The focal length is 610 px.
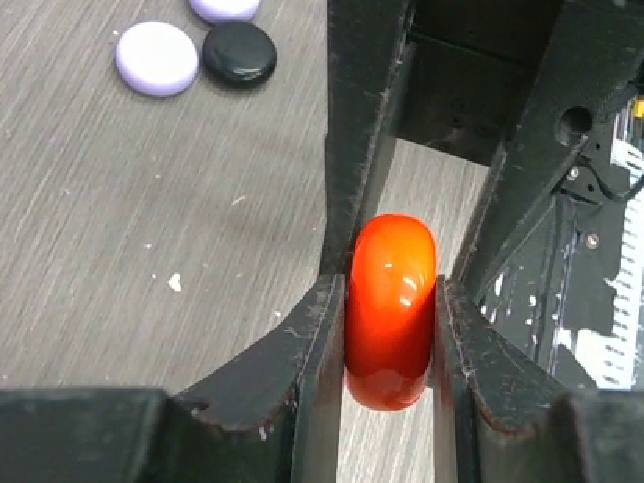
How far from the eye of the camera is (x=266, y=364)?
3.60 inches

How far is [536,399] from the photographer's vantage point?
7.4 centimetres

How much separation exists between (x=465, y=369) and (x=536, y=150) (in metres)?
0.07

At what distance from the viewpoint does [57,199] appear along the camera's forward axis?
0.37 m

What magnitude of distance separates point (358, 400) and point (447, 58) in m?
0.10

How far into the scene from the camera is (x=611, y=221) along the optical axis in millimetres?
462

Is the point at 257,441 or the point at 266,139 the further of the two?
the point at 266,139

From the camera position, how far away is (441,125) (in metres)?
0.19

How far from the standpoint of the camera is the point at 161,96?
0.40 m

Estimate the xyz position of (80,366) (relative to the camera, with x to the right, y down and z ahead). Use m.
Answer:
(-0.129, 0.067, 0.348)

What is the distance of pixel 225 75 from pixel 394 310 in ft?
1.01

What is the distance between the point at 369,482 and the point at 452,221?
0.18 metres

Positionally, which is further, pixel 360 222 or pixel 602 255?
pixel 602 255

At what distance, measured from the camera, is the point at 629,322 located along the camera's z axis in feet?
1.45

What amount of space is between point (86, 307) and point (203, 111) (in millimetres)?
142

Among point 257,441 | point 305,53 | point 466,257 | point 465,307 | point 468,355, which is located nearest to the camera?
point 257,441

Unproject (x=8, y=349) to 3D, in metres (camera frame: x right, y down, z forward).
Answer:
(-0.164, 0.056, 0.343)

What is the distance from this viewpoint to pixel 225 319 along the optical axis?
373mm

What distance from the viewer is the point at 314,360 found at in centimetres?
9.7

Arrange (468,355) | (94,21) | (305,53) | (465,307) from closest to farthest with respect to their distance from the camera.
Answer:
(468,355) → (465,307) → (94,21) → (305,53)

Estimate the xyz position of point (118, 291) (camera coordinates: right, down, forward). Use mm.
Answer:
(-115, 28, 364)

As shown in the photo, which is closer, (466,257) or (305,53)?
(466,257)

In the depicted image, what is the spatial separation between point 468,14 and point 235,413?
0.403ft
